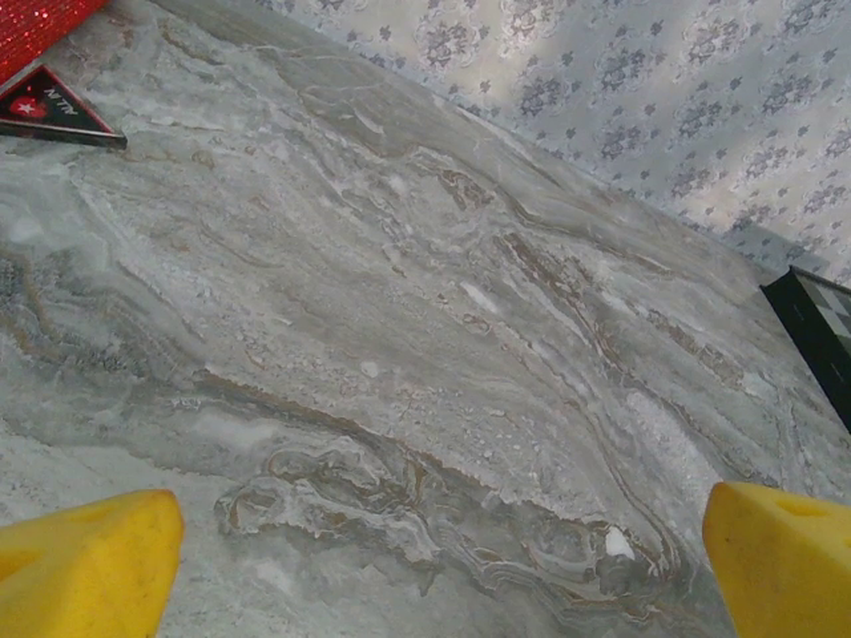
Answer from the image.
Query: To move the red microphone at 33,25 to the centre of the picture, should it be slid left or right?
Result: right
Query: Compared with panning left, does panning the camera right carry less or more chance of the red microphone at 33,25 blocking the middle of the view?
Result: less
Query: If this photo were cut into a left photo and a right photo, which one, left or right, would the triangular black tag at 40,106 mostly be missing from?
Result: right
